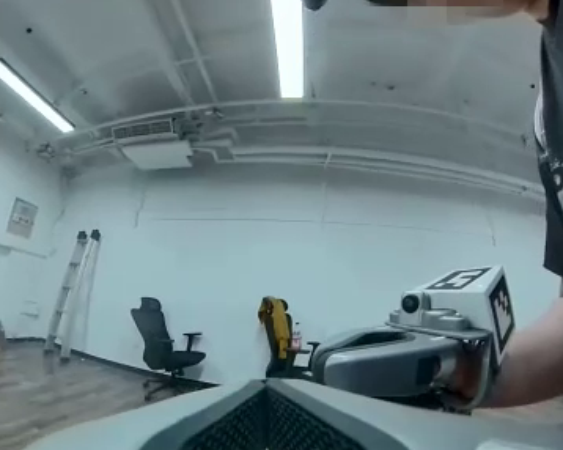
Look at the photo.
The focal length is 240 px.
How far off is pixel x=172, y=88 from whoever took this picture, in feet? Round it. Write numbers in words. Eight feet.
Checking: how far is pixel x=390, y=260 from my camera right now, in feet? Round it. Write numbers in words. Nine feet.
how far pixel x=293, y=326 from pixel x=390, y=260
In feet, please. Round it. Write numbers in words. Five feet.
